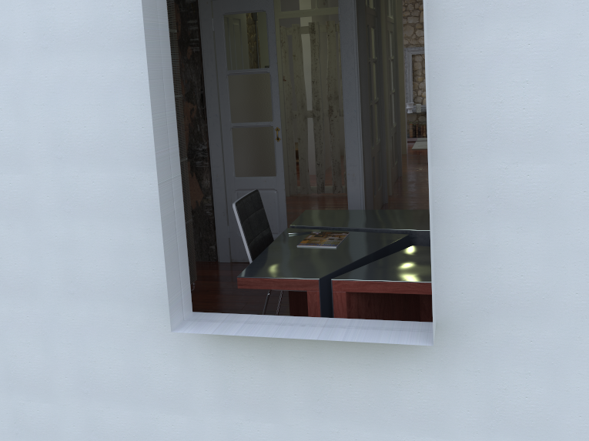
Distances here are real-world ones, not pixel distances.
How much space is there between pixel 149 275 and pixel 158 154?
0.57 m

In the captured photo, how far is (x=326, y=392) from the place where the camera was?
8.80ft

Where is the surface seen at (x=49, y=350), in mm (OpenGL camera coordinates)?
(-1057, -560, -2960)

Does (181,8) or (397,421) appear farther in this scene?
(181,8)

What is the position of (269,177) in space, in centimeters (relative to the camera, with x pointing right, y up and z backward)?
(-21, 35, -558)

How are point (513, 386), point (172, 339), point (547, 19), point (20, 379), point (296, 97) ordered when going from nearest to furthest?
1. point (547, 19)
2. point (513, 386)
3. point (172, 339)
4. point (20, 379)
5. point (296, 97)

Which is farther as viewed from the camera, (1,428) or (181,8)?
(181,8)

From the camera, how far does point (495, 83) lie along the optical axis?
7.44ft

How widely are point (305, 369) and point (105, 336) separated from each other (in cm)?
86

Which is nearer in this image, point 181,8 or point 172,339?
point 172,339

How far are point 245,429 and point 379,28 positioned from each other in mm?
5554

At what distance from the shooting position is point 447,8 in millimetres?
2244

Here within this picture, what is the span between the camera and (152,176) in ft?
8.69

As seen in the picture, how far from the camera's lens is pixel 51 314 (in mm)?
2915

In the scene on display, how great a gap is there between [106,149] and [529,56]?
1.60 metres

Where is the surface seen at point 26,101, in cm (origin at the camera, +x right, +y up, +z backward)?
(-109, 48, -271)

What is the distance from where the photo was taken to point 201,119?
5.61 metres

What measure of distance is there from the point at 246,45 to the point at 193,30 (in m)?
0.47

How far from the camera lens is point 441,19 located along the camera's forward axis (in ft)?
7.41

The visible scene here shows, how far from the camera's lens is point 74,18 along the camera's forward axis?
101 inches

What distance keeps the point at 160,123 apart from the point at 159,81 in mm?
151

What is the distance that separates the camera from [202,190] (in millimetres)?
5758

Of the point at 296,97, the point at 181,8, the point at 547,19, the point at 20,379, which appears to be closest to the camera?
the point at 547,19
